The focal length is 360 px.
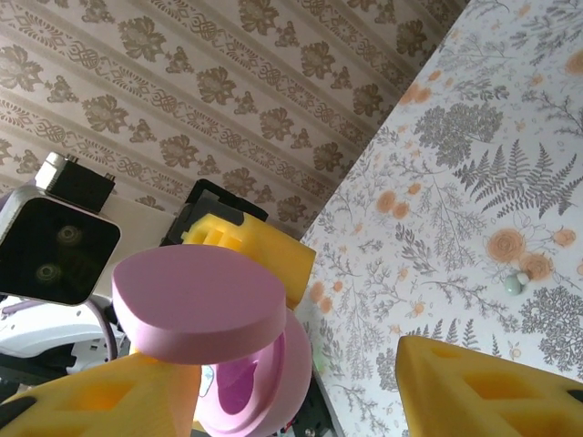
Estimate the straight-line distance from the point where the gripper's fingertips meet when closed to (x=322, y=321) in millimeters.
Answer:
529

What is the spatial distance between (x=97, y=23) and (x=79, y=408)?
0.65 m

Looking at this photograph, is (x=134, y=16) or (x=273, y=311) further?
(x=134, y=16)

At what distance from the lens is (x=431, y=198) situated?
1.698 feet

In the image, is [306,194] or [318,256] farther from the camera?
[306,194]

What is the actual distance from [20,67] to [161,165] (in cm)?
25.3

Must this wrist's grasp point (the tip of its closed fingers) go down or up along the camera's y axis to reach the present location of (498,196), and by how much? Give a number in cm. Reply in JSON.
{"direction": "up", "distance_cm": 6.3}

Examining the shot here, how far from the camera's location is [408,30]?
68.9cm

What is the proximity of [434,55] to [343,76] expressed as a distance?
16.9cm

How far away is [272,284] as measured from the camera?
3.63 inches

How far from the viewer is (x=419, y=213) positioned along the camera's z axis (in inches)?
20.61

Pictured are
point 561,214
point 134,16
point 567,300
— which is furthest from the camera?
point 134,16

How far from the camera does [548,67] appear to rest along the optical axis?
0.45 m

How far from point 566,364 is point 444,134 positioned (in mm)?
349

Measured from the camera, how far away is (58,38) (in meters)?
0.54

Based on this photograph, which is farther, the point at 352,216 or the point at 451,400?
the point at 352,216

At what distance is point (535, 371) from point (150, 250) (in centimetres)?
9.4

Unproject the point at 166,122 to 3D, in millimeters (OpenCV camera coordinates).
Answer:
(-233, -174, 645)

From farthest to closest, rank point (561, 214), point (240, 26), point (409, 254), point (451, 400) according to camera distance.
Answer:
1. point (240, 26)
2. point (409, 254)
3. point (561, 214)
4. point (451, 400)

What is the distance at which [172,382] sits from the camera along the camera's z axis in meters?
0.07

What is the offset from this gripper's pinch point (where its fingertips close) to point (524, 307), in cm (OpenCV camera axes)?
(23.6, 5.6, 26.9)

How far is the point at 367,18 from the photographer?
658 mm

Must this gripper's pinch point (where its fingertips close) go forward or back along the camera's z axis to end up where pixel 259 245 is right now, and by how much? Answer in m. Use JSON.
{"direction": "forward", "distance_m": 0.061}

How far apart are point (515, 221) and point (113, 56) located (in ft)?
2.08

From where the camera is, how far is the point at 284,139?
72.5cm

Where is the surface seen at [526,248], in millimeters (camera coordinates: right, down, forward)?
(253, 33, 382)

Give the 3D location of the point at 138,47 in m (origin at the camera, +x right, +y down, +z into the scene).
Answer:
(-0.255, -0.279, 0.578)
